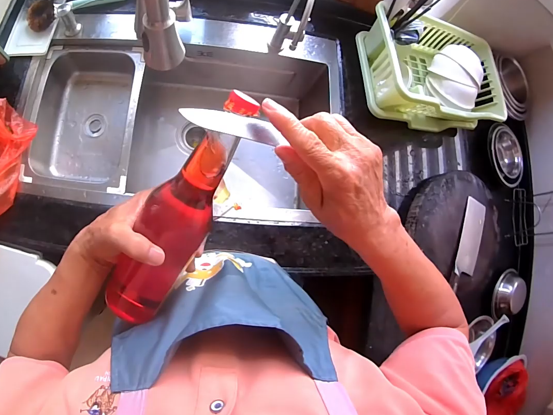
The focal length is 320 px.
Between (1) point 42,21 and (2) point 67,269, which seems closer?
(2) point 67,269

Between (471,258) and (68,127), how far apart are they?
3.599 ft

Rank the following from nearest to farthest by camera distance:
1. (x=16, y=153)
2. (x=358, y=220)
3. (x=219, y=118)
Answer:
(x=219, y=118)
(x=358, y=220)
(x=16, y=153)

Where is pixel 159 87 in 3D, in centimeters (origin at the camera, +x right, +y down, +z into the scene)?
(-32.9, -33.5, 81.1)

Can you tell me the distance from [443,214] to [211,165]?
0.63 metres

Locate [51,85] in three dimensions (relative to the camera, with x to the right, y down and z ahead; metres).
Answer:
(-0.580, -0.301, 0.628)

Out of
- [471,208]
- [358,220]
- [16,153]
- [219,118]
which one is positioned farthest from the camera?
[471,208]

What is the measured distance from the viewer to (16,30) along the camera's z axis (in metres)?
0.50

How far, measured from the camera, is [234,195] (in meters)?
0.86

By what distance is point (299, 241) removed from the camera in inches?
25.53

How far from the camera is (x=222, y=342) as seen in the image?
26.7 cm

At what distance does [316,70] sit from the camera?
731 mm

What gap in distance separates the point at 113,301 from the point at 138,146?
645 mm

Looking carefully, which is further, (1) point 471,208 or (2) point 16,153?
(1) point 471,208

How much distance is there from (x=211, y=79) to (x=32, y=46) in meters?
0.49

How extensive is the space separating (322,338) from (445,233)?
538 mm

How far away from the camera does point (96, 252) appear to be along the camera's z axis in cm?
30.1

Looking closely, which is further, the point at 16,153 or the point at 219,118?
the point at 16,153

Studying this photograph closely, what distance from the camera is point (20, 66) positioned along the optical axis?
519 mm

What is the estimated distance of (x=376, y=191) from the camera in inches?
11.41

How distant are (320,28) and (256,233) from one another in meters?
0.54

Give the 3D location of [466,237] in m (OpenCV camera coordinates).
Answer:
(0.486, 0.092, 0.709)

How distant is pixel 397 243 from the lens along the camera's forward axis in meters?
0.32
